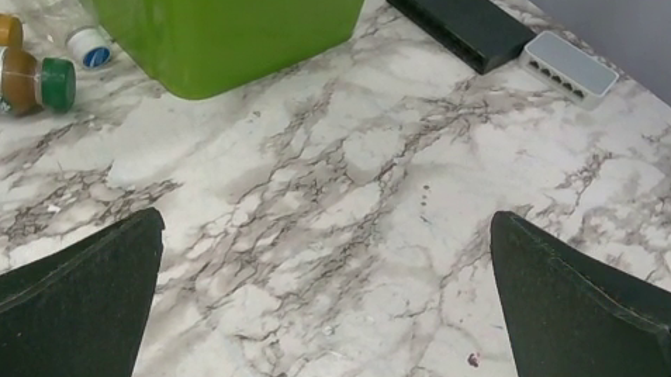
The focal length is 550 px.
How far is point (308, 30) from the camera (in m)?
0.541
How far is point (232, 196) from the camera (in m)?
0.439
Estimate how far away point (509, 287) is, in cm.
13.2
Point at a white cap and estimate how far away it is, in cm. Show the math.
Pixel: (87, 45)
Edges: (81, 30), (99, 66)
Size in the image = sqrt((99 - 81)**2 + (66 - 30)**2) = 40 px
Real size ~ 3.4 cm
Distance from the camera = focal length * real size / size in the image = 550 * 3.4 / 40 = 46.8 cm
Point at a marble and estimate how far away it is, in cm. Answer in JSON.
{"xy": [325, 343], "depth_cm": 37.5}
